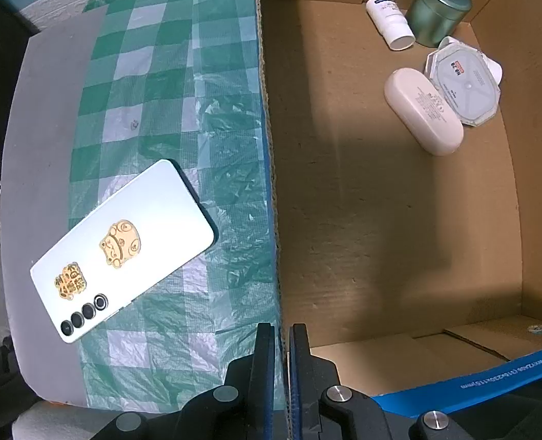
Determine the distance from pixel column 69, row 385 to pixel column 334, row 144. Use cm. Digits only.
30.1
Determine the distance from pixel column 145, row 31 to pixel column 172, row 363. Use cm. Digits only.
29.0
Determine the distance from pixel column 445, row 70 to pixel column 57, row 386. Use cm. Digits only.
42.1
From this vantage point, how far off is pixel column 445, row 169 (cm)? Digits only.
22.3
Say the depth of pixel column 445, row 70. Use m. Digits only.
0.195
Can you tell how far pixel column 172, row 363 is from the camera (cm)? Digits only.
21.1
